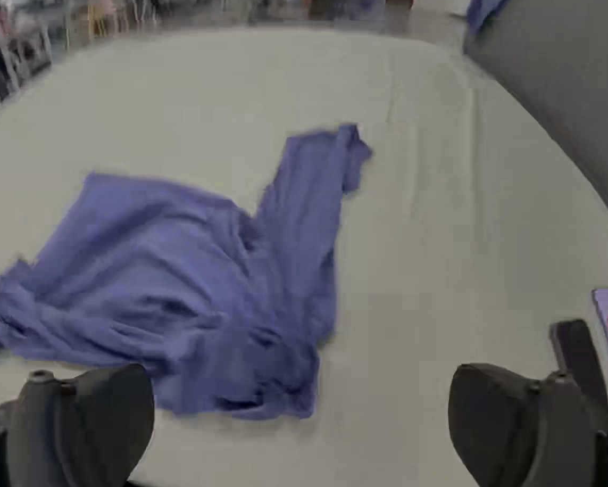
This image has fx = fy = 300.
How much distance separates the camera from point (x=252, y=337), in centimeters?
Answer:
28.5 cm from the camera.
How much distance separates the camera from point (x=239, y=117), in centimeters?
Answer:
57.2 cm from the camera.
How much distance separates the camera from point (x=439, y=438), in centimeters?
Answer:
24.2 cm from the camera.
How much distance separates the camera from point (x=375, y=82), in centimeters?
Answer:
71.9 cm from the camera.
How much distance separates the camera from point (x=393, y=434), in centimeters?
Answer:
24.8 cm from the camera.
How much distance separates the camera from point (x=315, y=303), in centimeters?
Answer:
31.7 cm from the camera.
